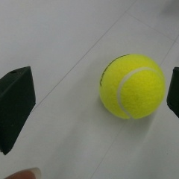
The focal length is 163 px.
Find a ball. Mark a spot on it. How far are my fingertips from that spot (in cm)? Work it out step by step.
Where the fingertips would meet: pixel (98, 82), depth ≈ 10.8 cm
Ball: pixel (133, 86), depth ≈ 14.1 cm
Forward = object depth − fingertip depth = 14.1 − 10.8 = 3.3 cm
Right of the fingertips ≈ 3.2 cm
Down from the fingertips ≈ 0.2 cm
Straight-line distance = √(forward² + right² + down²) = √(3.3² + 3.2² + 0.2²) = 4.6 cm
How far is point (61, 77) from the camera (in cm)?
20.3
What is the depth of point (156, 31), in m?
0.261
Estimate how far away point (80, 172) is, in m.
0.161
